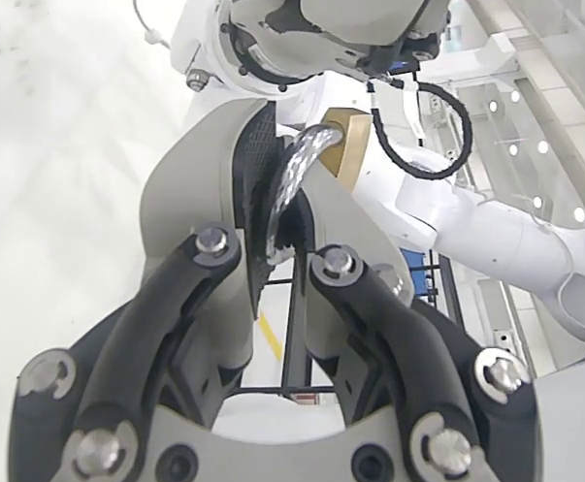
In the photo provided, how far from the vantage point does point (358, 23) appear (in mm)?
135

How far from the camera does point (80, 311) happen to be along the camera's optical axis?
1.185ft

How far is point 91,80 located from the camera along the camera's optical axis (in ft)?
1.206

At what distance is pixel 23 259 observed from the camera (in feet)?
0.987

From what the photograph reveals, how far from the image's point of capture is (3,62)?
0.271 metres

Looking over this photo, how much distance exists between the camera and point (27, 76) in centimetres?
29.3

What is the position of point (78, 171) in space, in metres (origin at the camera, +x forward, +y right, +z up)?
(0.354, -0.167, 0.053)

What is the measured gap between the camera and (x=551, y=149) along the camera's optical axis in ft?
20.011

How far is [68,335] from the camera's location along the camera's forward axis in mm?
348

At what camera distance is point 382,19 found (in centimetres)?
13.2
